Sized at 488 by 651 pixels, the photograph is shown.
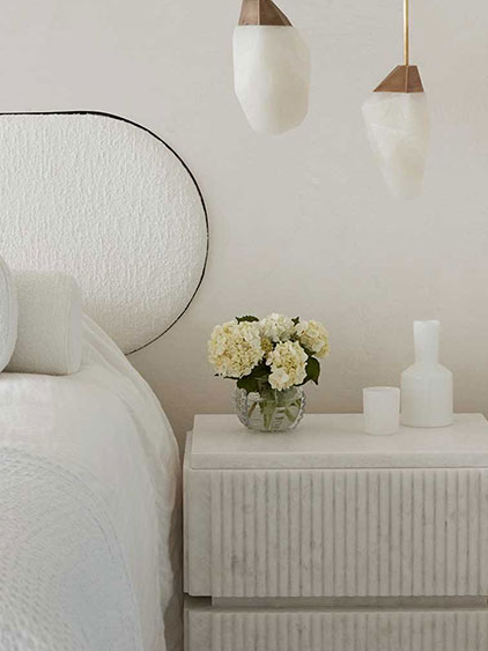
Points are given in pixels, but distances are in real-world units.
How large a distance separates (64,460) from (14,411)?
1.05 feet

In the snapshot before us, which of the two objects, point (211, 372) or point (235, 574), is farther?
point (211, 372)

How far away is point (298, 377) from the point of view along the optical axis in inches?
92.9

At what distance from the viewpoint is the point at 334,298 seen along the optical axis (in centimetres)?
268

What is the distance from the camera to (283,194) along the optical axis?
8.73 ft

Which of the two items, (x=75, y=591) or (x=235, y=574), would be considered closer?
(x=75, y=591)

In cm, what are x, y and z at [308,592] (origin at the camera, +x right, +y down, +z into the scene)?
(11, 46, 228)

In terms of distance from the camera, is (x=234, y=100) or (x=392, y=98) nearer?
(x=392, y=98)

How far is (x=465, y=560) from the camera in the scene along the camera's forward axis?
2278mm

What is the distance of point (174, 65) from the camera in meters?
2.63

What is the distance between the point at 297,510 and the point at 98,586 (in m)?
0.89

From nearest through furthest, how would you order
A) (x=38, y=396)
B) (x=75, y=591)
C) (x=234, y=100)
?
(x=75, y=591) < (x=38, y=396) < (x=234, y=100)

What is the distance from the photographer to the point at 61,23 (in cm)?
263

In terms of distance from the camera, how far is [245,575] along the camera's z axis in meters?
2.28

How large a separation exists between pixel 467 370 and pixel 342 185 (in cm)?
46

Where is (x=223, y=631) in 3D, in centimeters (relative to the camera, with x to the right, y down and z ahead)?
(-4, 53, 228)

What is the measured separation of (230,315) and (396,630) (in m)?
0.74

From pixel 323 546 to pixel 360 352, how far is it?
543mm

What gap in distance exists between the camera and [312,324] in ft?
7.94

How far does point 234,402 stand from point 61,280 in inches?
18.1

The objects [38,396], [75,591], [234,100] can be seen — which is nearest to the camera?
[75,591]

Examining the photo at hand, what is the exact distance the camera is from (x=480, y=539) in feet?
7.47

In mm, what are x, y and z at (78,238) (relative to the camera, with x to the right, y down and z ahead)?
(-337, -176, 2644)
